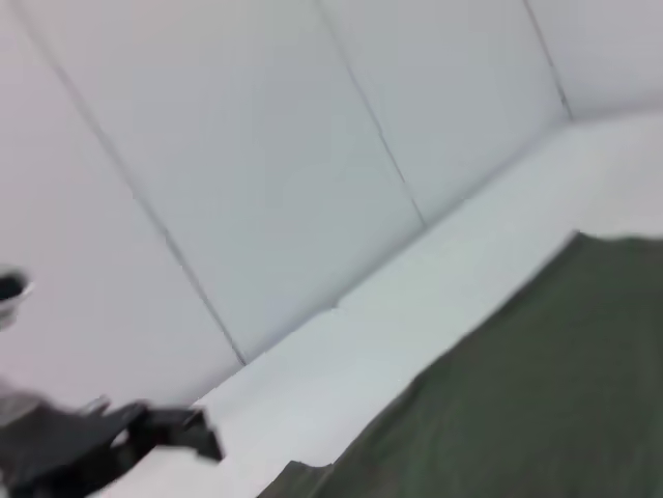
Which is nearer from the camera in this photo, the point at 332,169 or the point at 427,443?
the point at 427,443

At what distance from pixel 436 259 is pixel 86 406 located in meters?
0.522

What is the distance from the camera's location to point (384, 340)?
2.551 feet

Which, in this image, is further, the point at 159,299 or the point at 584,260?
the point at 159,299

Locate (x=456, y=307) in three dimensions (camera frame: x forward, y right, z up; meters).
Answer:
(0.768, 0.145, -0.068)

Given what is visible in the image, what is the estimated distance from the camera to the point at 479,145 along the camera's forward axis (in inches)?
43.51

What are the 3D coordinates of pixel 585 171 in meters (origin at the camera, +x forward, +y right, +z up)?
(0.963, 0.378, 0.122)

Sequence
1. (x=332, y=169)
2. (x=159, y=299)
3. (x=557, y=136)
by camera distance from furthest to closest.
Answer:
(x=557, y=136) > (x=332, y=169) > (x=159, y=299)

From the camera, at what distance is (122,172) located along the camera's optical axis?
808 mm

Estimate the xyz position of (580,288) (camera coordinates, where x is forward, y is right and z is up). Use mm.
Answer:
(677, 260, -40)

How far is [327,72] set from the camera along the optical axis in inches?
37.22

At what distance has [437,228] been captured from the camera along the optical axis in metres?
1.053

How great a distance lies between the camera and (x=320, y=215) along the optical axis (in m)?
0.962

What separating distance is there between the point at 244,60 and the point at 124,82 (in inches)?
6.65

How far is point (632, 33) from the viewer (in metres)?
0.977

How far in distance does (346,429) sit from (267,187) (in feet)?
1.313

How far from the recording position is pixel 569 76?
111.7cm

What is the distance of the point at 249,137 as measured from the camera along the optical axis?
0.892 m

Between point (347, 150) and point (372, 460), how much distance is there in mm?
532

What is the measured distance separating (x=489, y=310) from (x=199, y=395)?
1.410 feet

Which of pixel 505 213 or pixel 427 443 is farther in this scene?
pixel 505 213

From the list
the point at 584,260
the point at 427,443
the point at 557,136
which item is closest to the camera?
the point at 427,443

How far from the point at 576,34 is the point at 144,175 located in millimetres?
740
